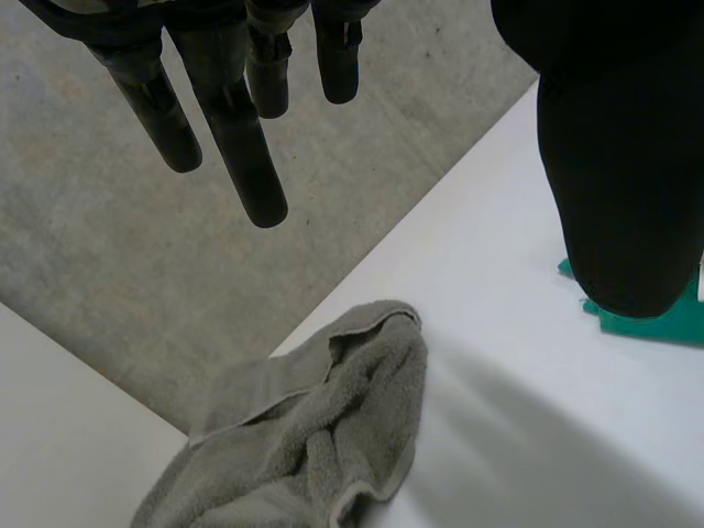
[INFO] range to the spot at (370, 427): 323 mm
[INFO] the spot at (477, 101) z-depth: 681 mm
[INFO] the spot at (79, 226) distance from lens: 574 mm
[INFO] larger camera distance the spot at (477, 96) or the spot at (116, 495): the spot at (477, 96)
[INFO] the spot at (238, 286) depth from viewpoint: 640 mm
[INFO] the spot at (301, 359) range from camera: 487 mm
